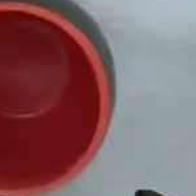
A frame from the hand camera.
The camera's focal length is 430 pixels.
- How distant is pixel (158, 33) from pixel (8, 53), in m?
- 0.094 m.
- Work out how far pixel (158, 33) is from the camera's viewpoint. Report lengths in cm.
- 28.5 cm.
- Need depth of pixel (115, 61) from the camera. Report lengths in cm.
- 28.6 cm.
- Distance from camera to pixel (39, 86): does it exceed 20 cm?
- Yep.
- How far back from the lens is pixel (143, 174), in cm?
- 31.0 cm.
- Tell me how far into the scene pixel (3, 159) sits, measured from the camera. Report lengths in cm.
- 22.5 cm.
